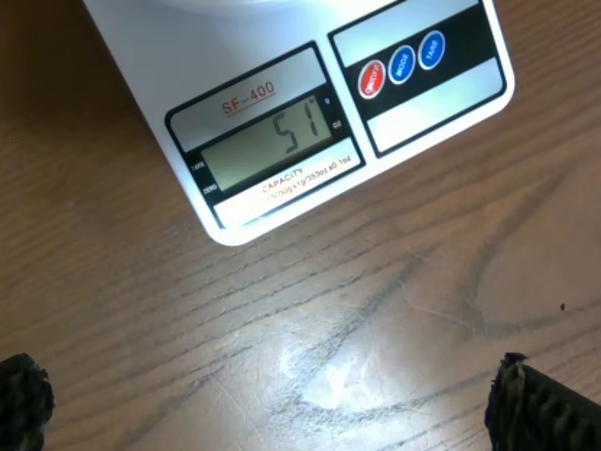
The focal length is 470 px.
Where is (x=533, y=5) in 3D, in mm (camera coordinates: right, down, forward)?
(110, -104, 226)

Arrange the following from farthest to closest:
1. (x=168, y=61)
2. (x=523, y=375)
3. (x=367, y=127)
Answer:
(x=367, y=127) > (x=168, y=61) > (x=523, y=375)

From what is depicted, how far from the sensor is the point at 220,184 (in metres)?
0.189

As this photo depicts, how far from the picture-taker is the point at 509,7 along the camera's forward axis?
224mm

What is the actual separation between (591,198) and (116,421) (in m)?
0.256

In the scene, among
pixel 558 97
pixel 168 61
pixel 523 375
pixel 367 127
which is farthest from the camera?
pixel 558 97

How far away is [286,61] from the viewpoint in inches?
7.26

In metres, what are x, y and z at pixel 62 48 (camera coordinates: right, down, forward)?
(-0.099, -0.073, 0.188)

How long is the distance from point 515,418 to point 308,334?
13.6 cm

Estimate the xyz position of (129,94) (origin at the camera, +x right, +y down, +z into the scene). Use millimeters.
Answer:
(-73, -55, 195)

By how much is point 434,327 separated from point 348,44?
0.457 feet

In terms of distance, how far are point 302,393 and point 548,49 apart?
0.666 ft

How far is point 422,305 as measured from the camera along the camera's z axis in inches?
9.16

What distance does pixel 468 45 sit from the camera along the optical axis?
20.1 centimetres

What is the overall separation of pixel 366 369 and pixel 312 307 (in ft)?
0.138

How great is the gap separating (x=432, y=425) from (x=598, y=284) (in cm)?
11.3

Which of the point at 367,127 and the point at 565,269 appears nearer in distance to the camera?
the point at 367,127

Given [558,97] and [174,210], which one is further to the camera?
[558,97]

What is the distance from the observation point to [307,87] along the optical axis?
0.189 metres

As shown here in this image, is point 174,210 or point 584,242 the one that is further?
point 584,242

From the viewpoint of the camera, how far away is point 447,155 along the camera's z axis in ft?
0.741

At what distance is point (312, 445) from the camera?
230 mm

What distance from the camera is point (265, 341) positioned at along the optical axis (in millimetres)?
219
